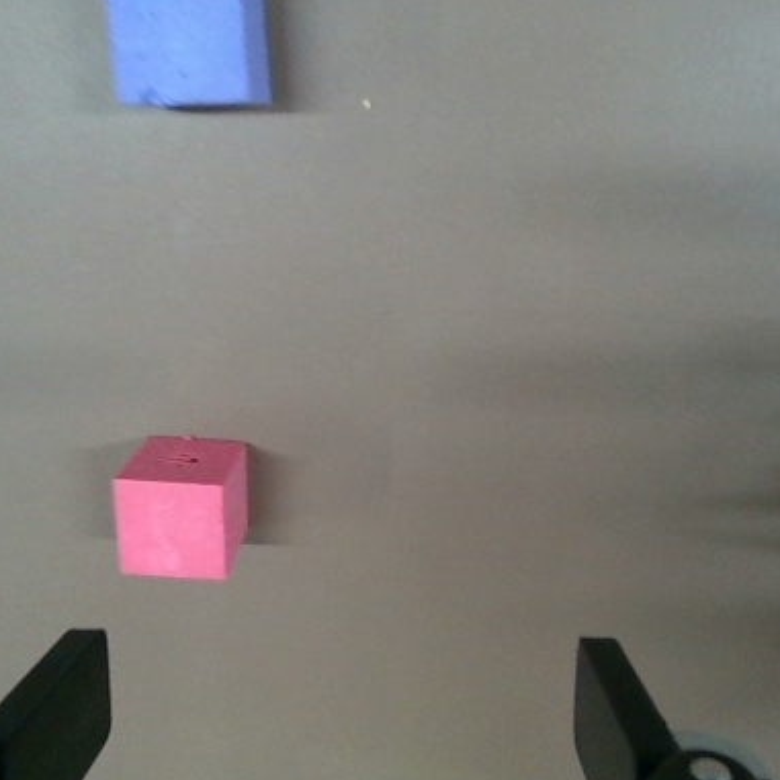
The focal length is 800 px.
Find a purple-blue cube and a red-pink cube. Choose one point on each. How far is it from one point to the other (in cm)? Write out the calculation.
Purple-blue cube: at (189, 44), depth ≈ 35.4 cm
Red-pink cube: at (179, 490), depth ≈ 42.4 cm
Offset in the image plane ≈ 21.1 cm
Depth offset = 42.4 - 35.4 = 7.0 cm
Straight-line distance = sqrt(offset in the image plane^2 + depth offset^2) = sqrt(21.1^2 + 7.0^2) = 22.2 cm
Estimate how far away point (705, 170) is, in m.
0.42
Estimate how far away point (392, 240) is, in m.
0.44
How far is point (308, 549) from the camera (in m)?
0.50
